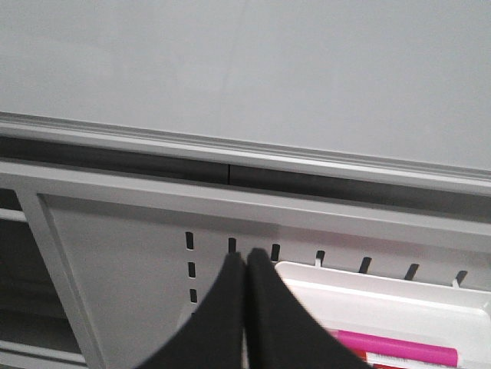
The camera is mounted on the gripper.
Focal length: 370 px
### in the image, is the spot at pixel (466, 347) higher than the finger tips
no

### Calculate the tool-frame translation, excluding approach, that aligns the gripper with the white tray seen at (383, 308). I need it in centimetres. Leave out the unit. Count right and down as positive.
(+11.2, +13.8)

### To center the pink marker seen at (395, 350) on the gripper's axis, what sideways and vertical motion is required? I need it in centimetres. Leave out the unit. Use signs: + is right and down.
(+11.1, +15.0)

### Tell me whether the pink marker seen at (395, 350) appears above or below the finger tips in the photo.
below

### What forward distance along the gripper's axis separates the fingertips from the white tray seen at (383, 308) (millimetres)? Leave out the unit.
151

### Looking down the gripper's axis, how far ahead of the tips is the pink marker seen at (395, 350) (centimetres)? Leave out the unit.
11.9

